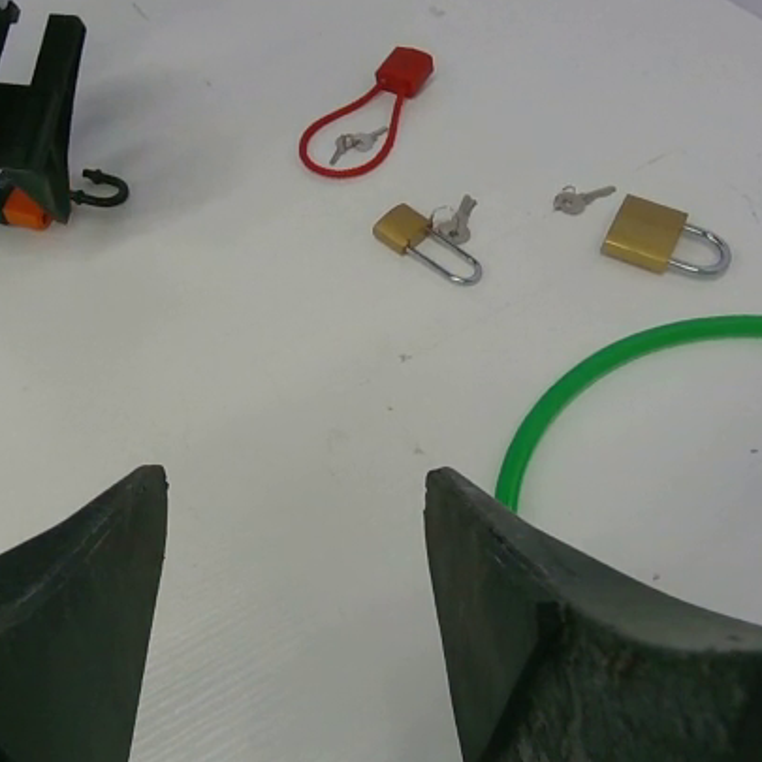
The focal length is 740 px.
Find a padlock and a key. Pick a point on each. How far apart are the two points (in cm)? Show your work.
Padlock: pixel (644, 234), depth ≈ 44.8 cm
Key: pixel (569, 198), depth ≈ 48.5 cm
Gap in the image plane ≈ 4.5 cm
Depth gap = 48.5 - 44.8 = 3.7 cm
Total distance = sqrt(gap in the image plane^2 + depth gap^2) = sqrt(4.5^2 + 3.7^2) = 5.8 cm
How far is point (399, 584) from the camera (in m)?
0.355
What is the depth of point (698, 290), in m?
0.440
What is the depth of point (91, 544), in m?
0.100
